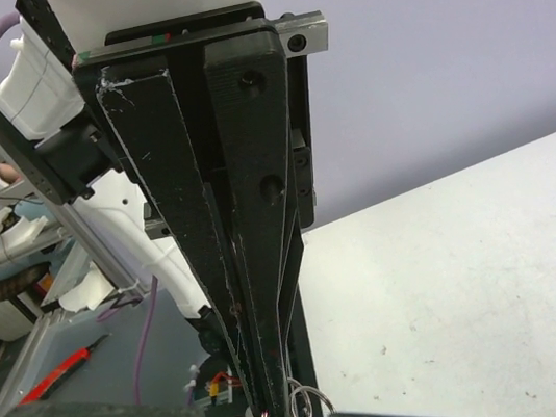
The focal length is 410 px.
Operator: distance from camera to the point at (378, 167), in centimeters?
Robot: roughly 76.6 centimeters
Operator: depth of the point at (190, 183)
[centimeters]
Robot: roughly 11.5 centimeters
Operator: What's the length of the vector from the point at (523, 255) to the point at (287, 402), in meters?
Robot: roughly 0.494 meters
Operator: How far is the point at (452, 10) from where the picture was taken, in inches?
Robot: roughly 24.5 inches
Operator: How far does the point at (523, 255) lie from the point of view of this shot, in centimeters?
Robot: roughly 52.3 centimeters
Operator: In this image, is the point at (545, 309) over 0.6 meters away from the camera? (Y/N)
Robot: N
